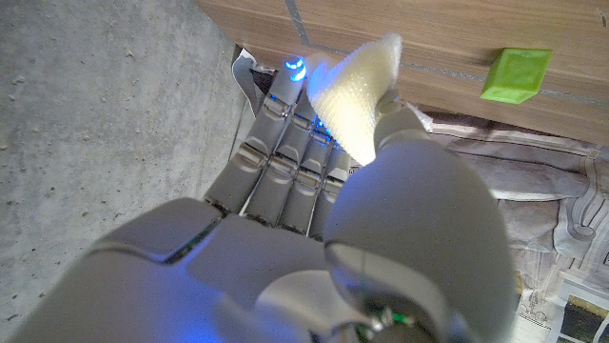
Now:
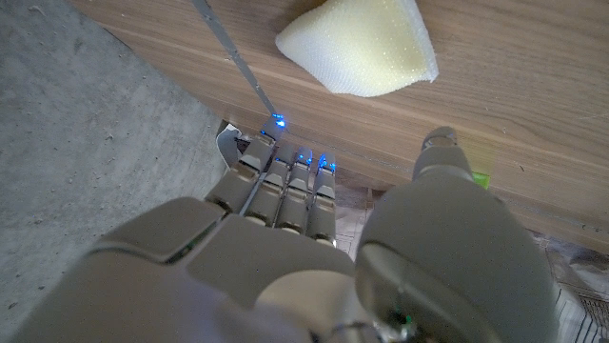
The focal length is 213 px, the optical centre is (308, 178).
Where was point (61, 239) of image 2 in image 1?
[109, 159]
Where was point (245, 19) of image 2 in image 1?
out of view
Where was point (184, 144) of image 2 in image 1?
[201, 71]
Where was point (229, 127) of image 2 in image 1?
[244, 53]
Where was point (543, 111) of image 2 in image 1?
out of view
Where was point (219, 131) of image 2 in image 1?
[233, 58]
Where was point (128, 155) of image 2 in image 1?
[151, 78]
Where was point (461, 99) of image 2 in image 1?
out of view
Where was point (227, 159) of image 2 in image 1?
[246, 91]
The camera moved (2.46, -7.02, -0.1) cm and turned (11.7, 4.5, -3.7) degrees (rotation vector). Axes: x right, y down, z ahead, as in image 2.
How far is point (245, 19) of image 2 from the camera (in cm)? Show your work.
Match in image 1: out of view, so can't triangulate
Depth: about 17.9 cm
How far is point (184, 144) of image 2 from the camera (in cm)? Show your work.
Match in image 1: (201, 71)
Lens distortion: small, but non-square pixels can throw off triangulation
Depth: about 52.8 cm
